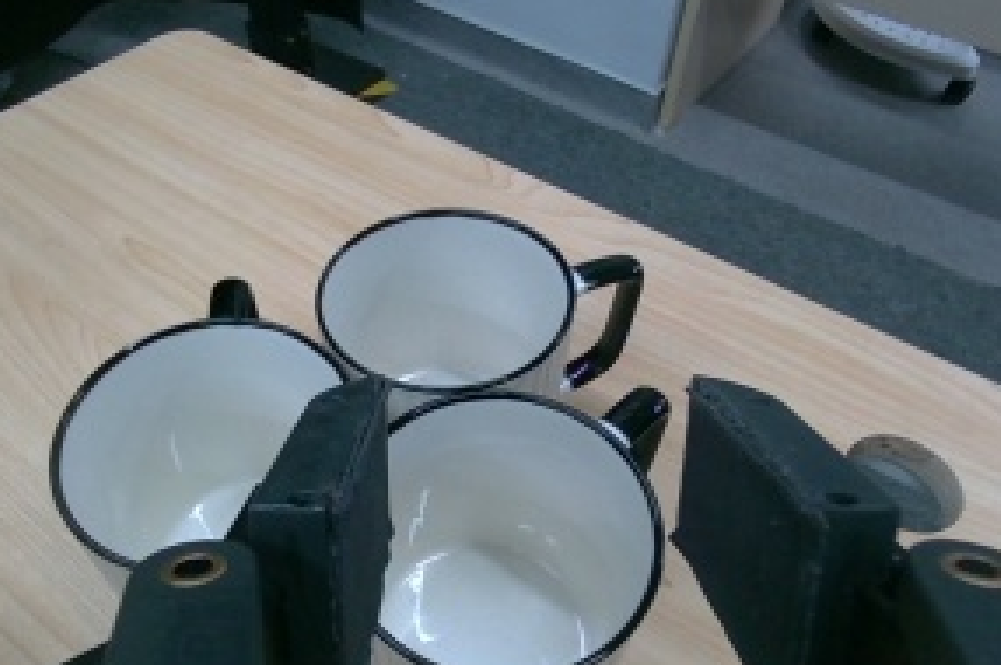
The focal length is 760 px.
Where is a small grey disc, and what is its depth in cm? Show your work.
Pixel: (904, 477)
Edge pixels: (878, 434), (948, 526)
Size in the image = √((948 − 878)² + (526 − 434)²) = 116 px
True size ≈ 4.8 cm
Distance = focal length × true size / size in the image = 760 × 4.8 / 116 = 31.4 cm
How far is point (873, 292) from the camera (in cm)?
125.3
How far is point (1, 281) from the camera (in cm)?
38.6
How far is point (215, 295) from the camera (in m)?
0.27
